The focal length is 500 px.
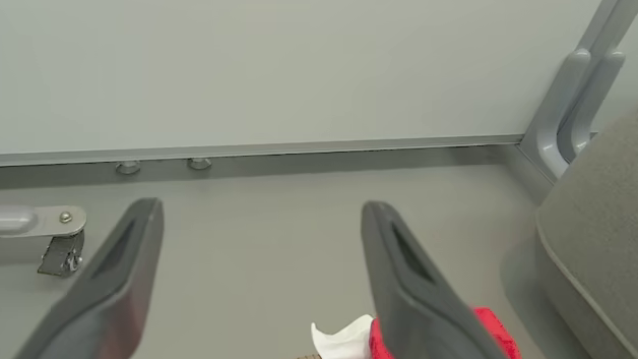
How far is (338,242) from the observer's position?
732 mm

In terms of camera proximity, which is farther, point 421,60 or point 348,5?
point 421,60

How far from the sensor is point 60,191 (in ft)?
2.273

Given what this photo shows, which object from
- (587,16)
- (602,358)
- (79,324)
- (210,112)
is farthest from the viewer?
(587,16)

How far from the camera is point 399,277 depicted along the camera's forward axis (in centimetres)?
8.8

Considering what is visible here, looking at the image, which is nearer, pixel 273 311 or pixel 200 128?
pixel 273 311

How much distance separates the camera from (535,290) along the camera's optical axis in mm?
738

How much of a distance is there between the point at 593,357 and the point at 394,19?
18.62 inches

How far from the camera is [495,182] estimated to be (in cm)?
91.4

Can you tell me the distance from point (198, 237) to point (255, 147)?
16.0 cm

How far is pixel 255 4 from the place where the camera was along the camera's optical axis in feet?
1.950

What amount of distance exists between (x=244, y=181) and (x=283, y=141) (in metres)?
0.099

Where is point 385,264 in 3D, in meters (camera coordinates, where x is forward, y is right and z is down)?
(0.093, 0.012, 0.016)

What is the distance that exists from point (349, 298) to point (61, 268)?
36.3 centimetres

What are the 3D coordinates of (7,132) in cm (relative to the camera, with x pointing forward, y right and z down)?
(59.3, -40.2, -6.2)

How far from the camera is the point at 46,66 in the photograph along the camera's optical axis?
1.821ft

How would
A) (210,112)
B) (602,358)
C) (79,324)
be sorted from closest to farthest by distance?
(79,324), (602,358), (210,112)

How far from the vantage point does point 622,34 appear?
31.99 inches

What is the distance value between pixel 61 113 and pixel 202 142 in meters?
0.196

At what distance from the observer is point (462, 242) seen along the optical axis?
0.784 m

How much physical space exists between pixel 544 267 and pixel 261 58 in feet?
1.445

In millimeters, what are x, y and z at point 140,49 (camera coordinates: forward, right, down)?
(582, -215, -159)
